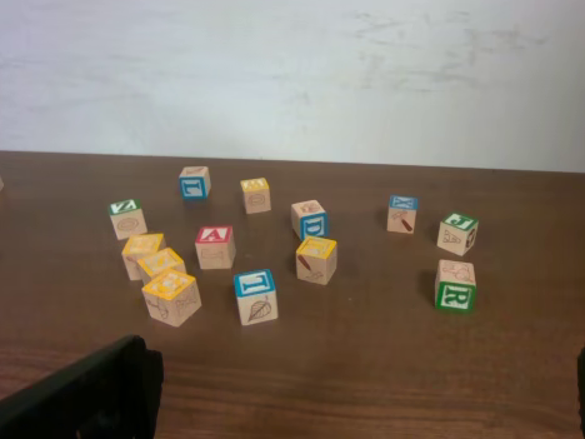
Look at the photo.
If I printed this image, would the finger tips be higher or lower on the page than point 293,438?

higher

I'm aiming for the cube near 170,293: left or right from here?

left

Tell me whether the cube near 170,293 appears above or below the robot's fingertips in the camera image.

above

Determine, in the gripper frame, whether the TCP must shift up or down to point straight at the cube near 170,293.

down

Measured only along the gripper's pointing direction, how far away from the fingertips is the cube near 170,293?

191 mm

